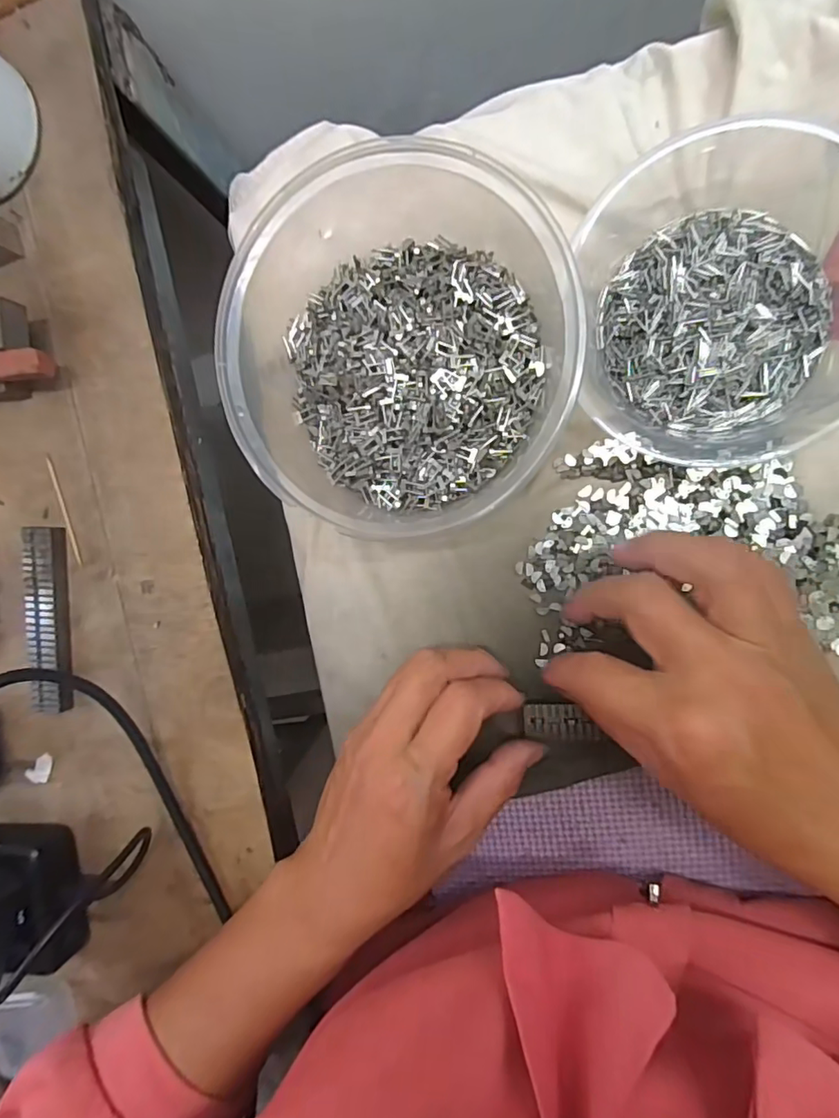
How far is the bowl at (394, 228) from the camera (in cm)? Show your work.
Edges: (401, 136), (399, 539)
Real size ~ 16.7 cm
Size in the image = sqrt((401 - 399)**2 + (539 - 136)**2) = 403 px
Focal length ~ 550 px
Distance = focal length * real size / size in the image = 550 * 16.7 / 403 = 22.8 cm
